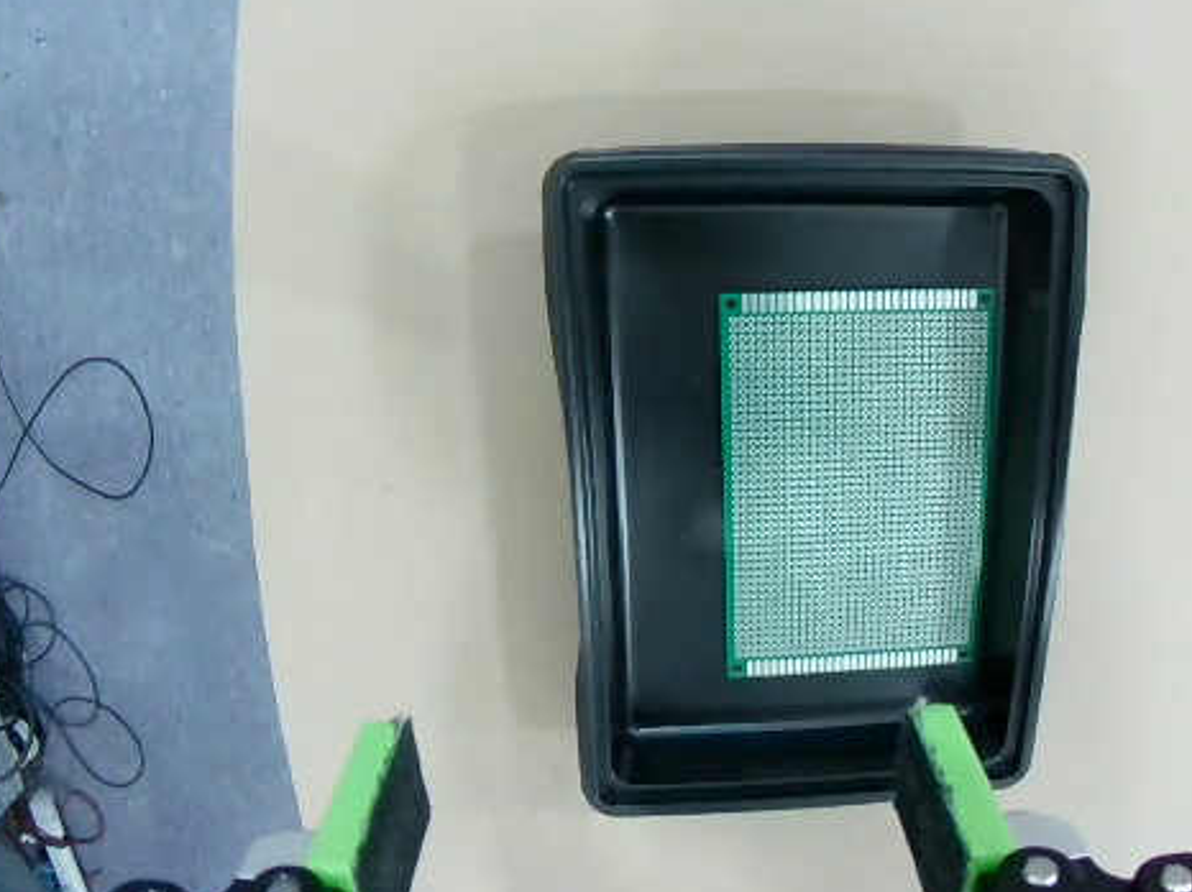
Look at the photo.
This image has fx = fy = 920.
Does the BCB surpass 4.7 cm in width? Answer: Yes.
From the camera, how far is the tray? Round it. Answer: 23 cm.
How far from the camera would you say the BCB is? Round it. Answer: 26 cm.
